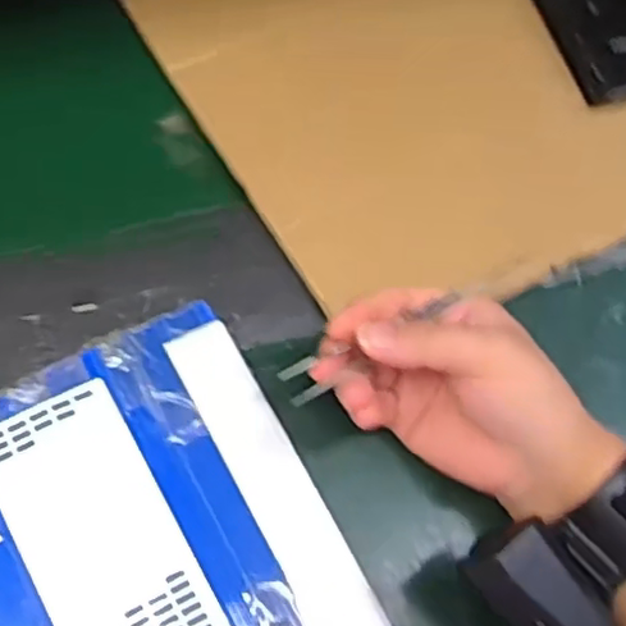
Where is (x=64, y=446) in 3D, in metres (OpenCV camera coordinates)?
(-0.112, 0.060, 0.347)

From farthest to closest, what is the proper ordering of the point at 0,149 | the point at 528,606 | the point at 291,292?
the point at 0,149 → the point at 291,292 → the point at 528,606

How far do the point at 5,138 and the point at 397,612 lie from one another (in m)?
0.522

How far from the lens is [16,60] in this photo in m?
0.662

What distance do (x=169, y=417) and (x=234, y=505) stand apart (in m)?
0.050

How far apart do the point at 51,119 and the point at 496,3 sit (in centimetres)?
37.3

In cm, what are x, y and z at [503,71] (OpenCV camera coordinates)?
(11.1, -14.1, 50.7)

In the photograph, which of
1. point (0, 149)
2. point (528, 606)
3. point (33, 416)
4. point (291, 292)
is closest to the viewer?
point (528, 606)

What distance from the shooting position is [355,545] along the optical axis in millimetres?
365

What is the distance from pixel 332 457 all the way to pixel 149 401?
0.301 feet

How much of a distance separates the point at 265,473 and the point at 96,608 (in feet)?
0.314

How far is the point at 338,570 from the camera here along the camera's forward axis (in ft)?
1.147

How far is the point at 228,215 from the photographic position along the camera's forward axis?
420 millimetres

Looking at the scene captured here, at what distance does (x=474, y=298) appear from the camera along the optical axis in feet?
1.177

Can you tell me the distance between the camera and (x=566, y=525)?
1.097 ft

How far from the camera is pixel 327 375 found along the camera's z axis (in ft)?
1.127

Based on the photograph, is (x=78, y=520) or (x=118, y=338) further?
(x=118, y=338)

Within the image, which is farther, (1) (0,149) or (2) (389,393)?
(1) (0,149)

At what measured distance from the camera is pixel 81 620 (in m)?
0.318

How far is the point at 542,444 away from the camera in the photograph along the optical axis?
33.8 centimetres

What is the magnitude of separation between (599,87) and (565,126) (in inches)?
1.00

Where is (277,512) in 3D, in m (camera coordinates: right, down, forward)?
(-0.016, 0.091, 0.354)

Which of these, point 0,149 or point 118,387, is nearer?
point 118,387
